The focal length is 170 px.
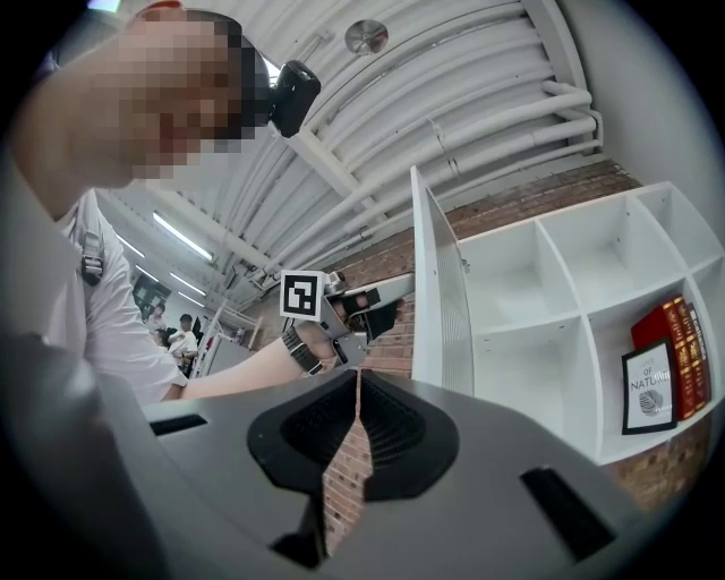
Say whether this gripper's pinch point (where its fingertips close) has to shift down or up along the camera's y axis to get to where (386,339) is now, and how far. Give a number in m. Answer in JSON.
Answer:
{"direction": "down", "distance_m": 0.219}

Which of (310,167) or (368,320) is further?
(310,167)

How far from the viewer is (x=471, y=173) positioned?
0.804 metres

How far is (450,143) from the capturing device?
0.670 meters

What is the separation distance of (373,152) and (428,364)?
1.451 m

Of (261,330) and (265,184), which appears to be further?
(261,330)

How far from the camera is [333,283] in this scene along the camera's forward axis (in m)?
0.240

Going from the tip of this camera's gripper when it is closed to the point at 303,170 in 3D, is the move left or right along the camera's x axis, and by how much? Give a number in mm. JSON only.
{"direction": "left", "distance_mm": 529}

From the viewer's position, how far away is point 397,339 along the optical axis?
33.30 inches

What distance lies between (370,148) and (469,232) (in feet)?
3.075

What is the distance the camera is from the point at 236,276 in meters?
2.709

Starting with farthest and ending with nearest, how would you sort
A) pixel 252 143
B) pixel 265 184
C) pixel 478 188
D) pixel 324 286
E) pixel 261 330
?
pixel 261 330 → pixel 265 184 → pixel 252 143 → pixel 478 188 → pixel 324 286

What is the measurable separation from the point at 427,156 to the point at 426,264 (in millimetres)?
928

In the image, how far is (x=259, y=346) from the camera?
202.6 cm

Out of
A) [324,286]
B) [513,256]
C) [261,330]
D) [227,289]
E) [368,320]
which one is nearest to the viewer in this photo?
[324,286]

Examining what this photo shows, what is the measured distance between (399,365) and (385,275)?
23.25 inches

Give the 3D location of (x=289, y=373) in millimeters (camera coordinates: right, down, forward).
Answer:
(-116, 133, 239)

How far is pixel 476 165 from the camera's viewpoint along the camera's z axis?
28.11 inches

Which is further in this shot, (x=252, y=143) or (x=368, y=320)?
(x=252, y=143)

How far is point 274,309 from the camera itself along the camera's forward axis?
2293 millimetres

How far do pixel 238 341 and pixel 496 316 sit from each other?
2.222m

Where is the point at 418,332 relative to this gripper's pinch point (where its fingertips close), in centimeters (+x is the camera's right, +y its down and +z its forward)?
(6.1, -1.0, 5.5)

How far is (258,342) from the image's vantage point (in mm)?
2119

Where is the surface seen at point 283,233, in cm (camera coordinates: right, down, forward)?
(-102.4, -69.9, 203.0)

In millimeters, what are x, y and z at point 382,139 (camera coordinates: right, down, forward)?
(136, -1074, 1006)

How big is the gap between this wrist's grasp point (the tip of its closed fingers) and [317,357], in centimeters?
16.3

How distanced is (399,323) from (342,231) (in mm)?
873
